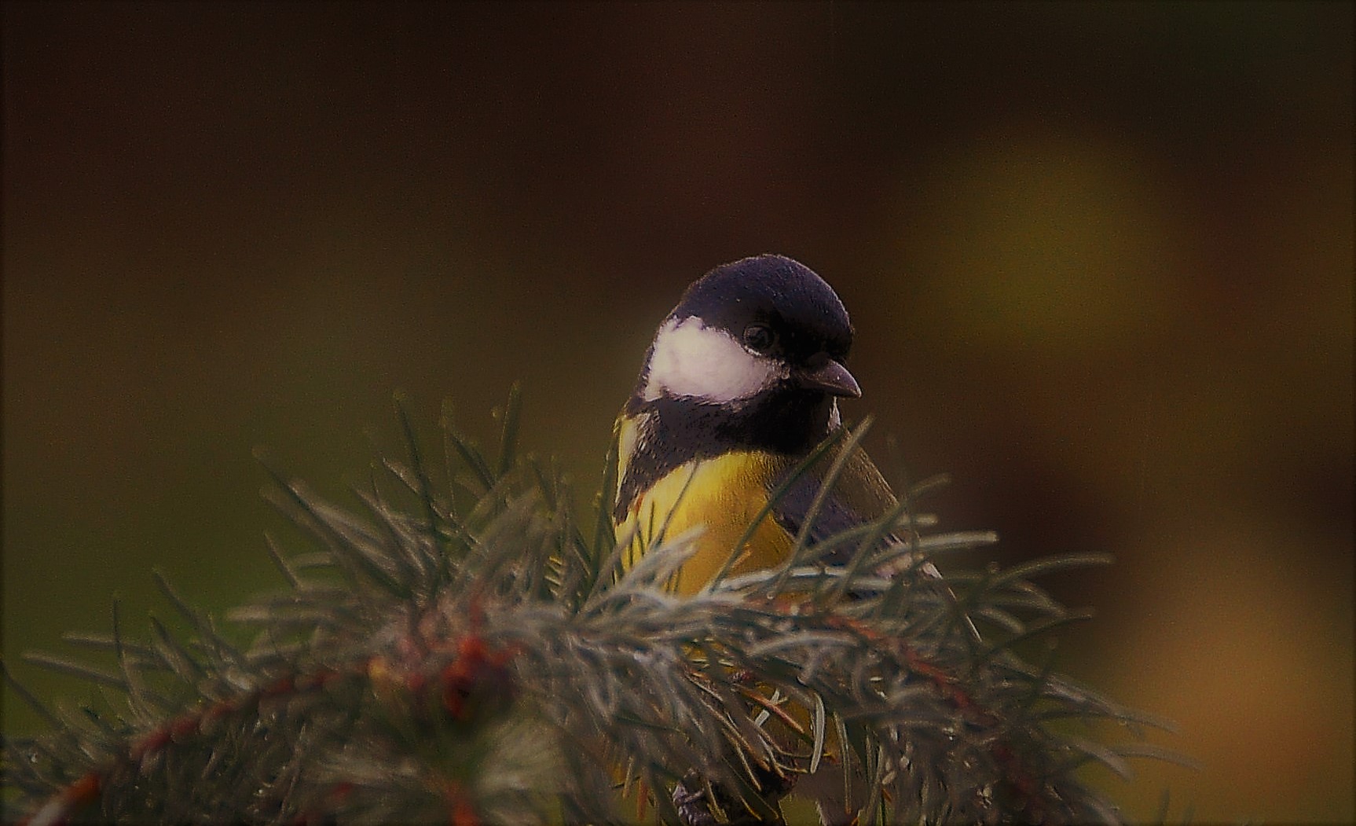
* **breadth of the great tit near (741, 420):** 5.0 centimeters
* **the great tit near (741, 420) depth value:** 27.5 centimeters
